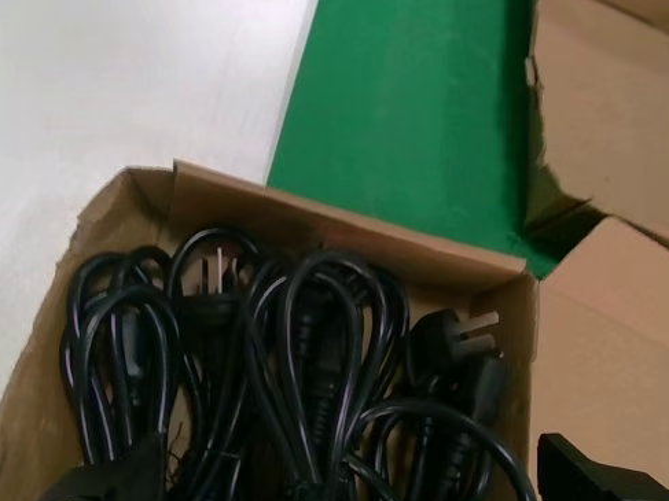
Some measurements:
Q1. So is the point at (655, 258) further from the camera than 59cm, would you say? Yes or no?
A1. No

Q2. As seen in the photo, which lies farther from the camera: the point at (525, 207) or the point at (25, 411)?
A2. point at (525, 207)

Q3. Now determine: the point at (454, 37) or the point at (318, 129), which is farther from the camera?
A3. point at (454, 37)

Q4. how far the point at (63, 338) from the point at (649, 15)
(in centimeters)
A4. 50.3

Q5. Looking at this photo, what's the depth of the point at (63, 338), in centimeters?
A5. 21.8

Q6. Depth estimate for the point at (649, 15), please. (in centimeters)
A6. 45.3

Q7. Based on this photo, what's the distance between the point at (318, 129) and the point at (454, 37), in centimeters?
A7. 14.1

